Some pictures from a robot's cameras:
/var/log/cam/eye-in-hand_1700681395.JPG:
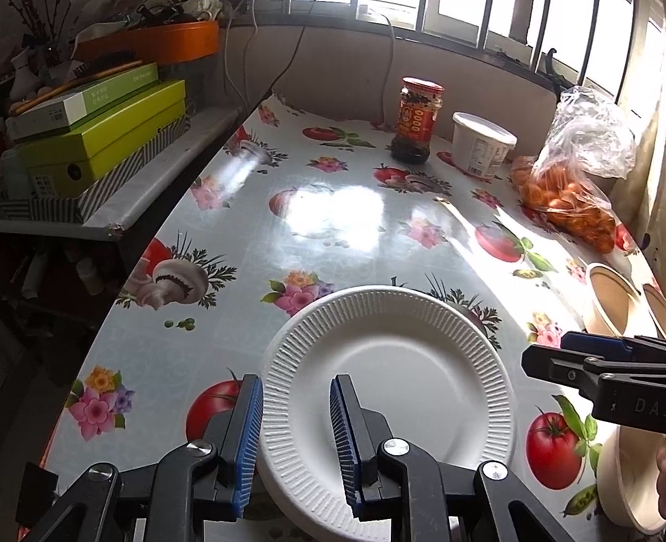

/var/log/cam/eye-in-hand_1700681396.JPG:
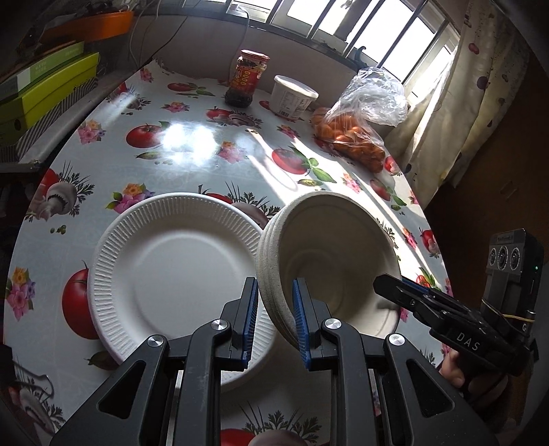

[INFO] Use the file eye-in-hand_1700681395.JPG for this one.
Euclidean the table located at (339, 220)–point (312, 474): 10 inches
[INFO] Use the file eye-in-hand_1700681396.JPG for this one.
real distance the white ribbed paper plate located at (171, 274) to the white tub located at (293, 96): 18 inches
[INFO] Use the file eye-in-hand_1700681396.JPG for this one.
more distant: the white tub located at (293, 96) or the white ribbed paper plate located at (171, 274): the white tub
